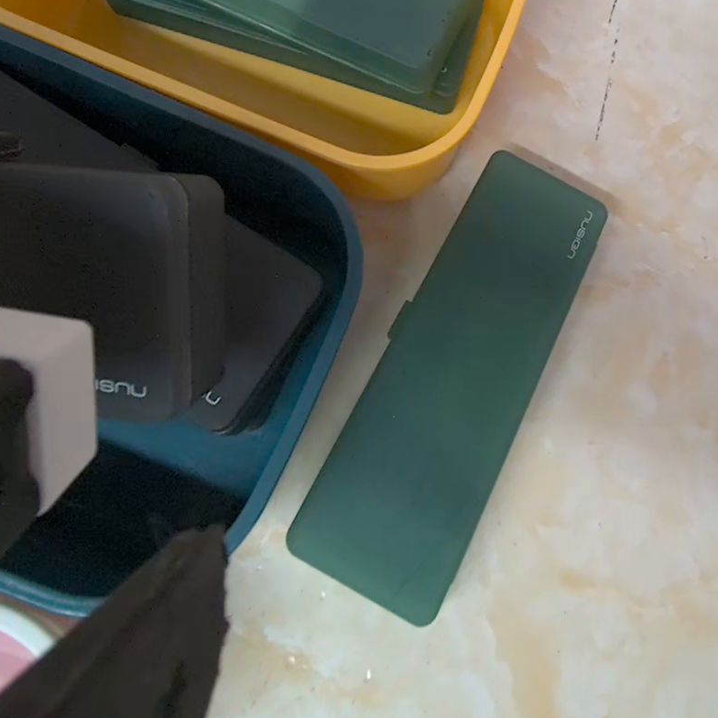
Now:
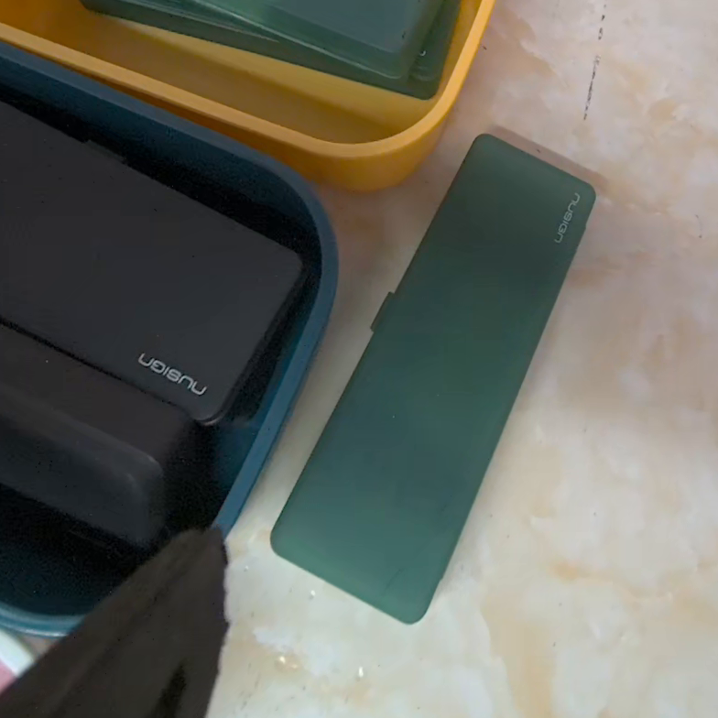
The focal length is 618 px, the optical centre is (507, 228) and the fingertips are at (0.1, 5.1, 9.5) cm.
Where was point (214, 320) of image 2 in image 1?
[227, 331]
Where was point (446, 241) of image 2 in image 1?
[462, 253]
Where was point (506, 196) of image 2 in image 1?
[521, 211]
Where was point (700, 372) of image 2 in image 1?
[704, 390]
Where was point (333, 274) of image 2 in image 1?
[357, 280]
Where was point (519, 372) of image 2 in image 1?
[530, 384]
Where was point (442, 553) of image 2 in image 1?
[453, 559]
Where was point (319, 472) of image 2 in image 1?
[334, 475]
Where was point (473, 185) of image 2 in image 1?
[489, 200]
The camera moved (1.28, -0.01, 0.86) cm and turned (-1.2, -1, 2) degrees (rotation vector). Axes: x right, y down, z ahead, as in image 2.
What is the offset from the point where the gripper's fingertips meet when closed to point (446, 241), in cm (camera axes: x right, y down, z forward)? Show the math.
In image 1: (462, 253)
Lens distortion: small
With the camera's turn undone = (462, 253) rotated by (1.2, 1, -2) degrees = (474, 241)
Parallax in x = 474 - 446 = 28 px
Pixels from centre = 474 - 507 = -33 px
Depth = (focal length * move right - pixels from centre * move ahead) / parallax = (618 * 1.28 - (-33) * 0.86) / 28 = (791.04 - (-28.38)) / 28 = 819.42 / 28 = 29.3 cm
Right of the camera = (x - centre x) * depth / focal length = (446 - 507) * 29.3 / 618 = -2.9 cm
Down from the camera = (y - centre y) * depth / focal length = (241 - 228) * 29.3 / 618 = 0.6 cm
From the fingertips = (right, down, depth) - fingertips = (-2.9, 0.6, 29.3) - (0.1, 5.1, 9.5) = (-3.0, -4.5, 19.8) cm
Would the fingertips close on that exact spot? no
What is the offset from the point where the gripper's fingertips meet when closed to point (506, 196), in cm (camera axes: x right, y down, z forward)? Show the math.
In image 1: (521, 211)
Lens distortion: small
With the camera's turn undone = (521, 211) rotated by (1.2, 1, -2) degrees = (531, 197)
Parallax in x = 531 - 506 = 25 px
Pixels from centre = 531 - 507 = 24 px
Depth = (focal length * move right - pixels from centre * move ahead) / parallax = (618 * 1.28 - 24 * 0.86) / 25 = (791.04 - 20.64) / 25 = 770.4 / 25 = 30.8 cm
Right of the camera = (x - centre x) * depth / focal length = (506 - 507) * 30.8 / 618 = 0.0 cm
Down from the camera = (y - centre y) * depth / focal length = (196 - 228) * 30.8 / 618 = -1.6 cm
From the fingertips = (right, down, depth) - fingertips = (0.0, -1.6, 30.8) - (0.1, 5.1, 9.5) = (-0.1, -6.7, 21.3) cm
Would the fingertips close on that exact spot? no
